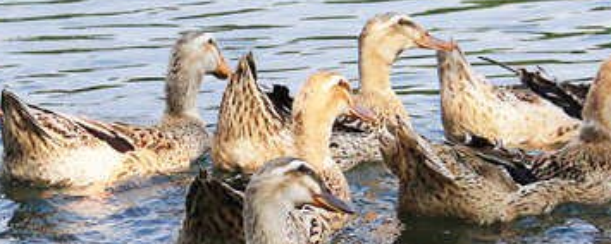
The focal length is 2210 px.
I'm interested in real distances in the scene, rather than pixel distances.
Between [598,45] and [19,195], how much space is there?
552 cm

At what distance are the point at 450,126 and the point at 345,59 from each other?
2.18 metres

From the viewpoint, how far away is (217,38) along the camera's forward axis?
58.9 ft

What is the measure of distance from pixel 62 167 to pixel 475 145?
2.75 meters

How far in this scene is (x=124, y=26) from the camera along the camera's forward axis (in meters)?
18.9

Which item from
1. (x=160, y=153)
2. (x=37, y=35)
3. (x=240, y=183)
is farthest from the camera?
(x=37, y=35)

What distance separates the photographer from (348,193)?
14053mm

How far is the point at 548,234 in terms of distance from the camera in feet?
43.3

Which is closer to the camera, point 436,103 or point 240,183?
point 240,183

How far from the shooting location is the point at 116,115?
54.7ft

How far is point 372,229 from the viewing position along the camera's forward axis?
13.5 m

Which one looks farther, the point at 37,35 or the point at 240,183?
the point at 37,35

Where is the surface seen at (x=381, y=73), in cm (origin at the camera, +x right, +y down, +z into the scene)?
(55, -36, 1609)

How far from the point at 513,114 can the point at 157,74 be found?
3.22 metres

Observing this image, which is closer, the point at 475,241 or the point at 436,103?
the point at 475,241

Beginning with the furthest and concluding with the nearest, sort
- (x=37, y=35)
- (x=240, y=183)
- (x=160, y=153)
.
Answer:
1. (x=37, y=35)
2. (x=160, y=153)
3. (x=240, y=183)

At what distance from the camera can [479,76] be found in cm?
1570

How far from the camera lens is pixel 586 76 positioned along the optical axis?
56.2 feet

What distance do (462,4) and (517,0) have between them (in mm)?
488

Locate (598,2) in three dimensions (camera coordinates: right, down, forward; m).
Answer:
(2.51, -1.03, 19.05)

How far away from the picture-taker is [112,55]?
18.1 m

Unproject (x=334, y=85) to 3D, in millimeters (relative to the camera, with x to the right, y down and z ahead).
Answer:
(189, -239, 14317)

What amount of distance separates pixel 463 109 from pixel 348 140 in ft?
2.80
